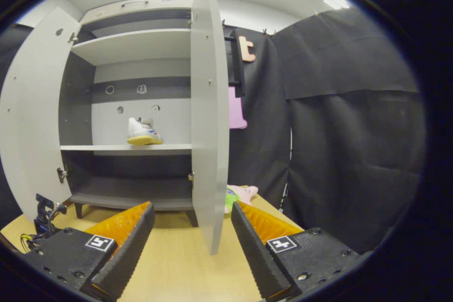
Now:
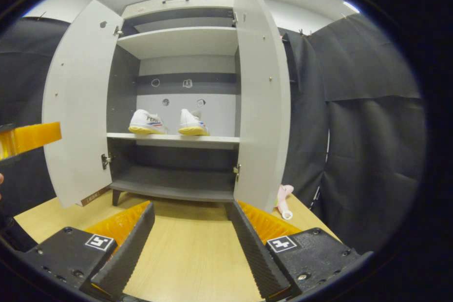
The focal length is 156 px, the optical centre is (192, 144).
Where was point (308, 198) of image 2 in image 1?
[276, 196]
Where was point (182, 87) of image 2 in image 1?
[137, 94]
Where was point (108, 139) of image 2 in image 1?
[62, 152]
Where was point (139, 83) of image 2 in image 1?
[93, 91]
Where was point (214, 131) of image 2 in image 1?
[168, 138]
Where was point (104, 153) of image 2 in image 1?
[60, 166]
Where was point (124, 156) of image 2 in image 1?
[83, 167]
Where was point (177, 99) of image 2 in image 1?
[131, 106]
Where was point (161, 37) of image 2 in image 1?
[116, 42]
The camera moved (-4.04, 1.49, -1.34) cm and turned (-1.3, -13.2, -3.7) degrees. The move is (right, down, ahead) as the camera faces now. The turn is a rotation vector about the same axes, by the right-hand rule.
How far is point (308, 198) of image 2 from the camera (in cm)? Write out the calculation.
Match in image 1: (276, 196)
Lens distortion: too large to triangulate
Depth by eye ≈ 93.1 cm
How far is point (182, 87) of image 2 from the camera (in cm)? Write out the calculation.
Match in image 1: (137, 94)
Lens distortion: too large to triangulate
Depth by eye ≈ 69.7 cm
